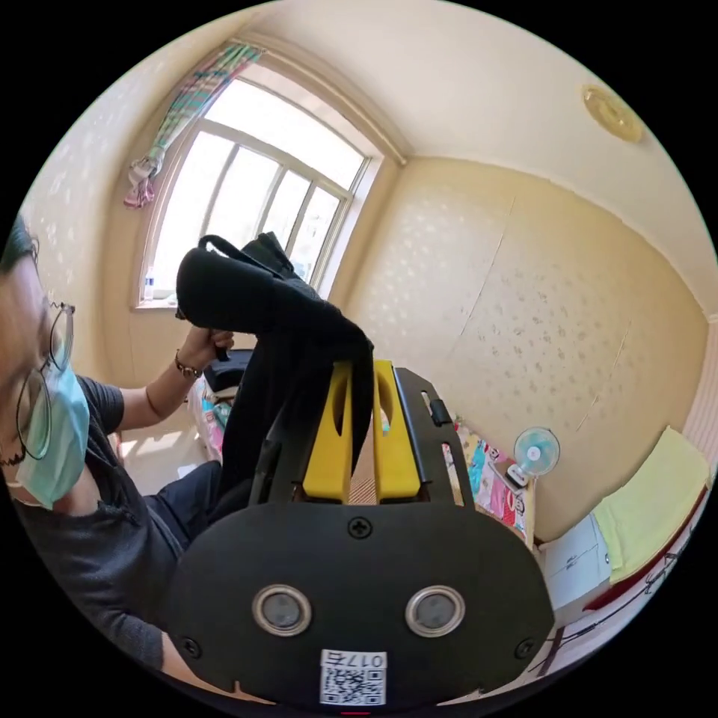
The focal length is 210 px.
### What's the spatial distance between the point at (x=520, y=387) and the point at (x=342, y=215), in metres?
2.756 m or so.

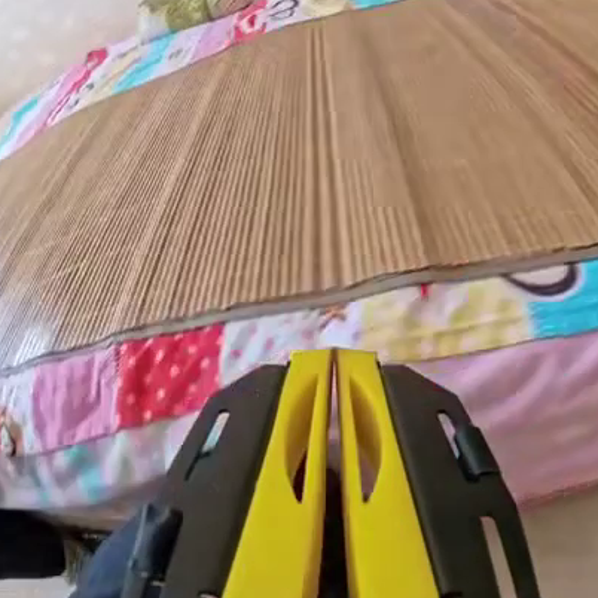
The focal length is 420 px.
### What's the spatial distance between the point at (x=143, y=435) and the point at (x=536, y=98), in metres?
0.619 m or so.

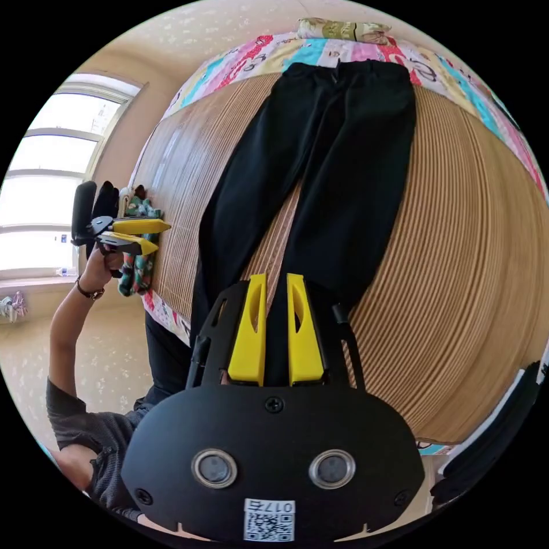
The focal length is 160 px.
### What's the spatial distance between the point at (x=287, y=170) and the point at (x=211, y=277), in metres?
0.302 m or so.

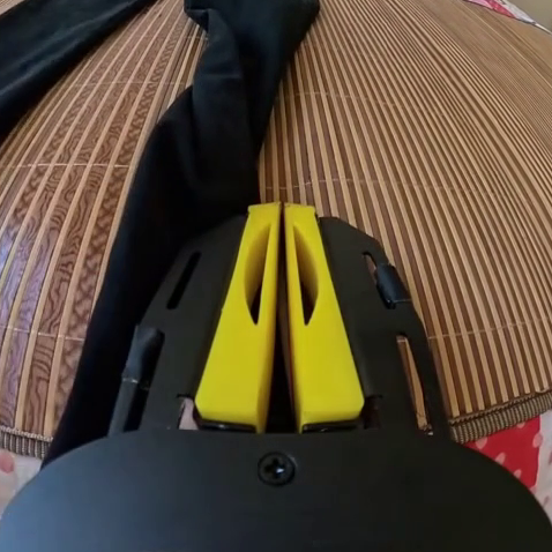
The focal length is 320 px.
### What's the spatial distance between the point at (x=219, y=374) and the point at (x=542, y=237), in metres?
0.299 m or so.

